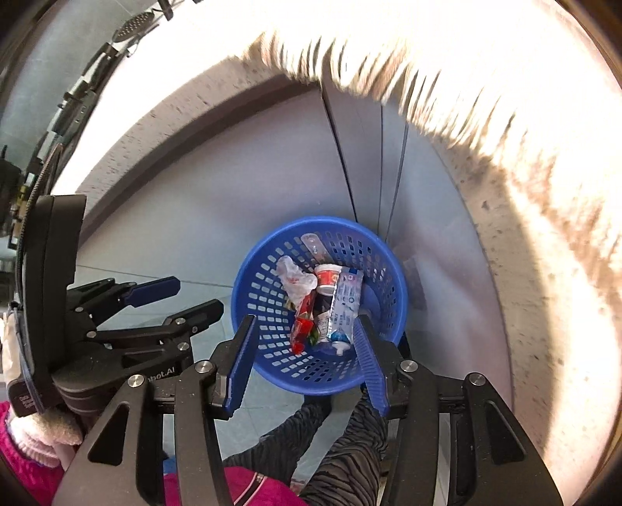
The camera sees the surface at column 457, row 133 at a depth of 53 mm.
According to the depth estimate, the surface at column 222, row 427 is 882 mm from the camera.
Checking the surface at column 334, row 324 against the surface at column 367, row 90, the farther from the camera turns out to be the surface at column 334, row 324.
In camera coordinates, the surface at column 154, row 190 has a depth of 200 mm.
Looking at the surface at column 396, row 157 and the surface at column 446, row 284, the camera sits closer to the surface at column 446, row 284.
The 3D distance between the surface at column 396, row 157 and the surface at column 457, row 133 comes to 181 mm.
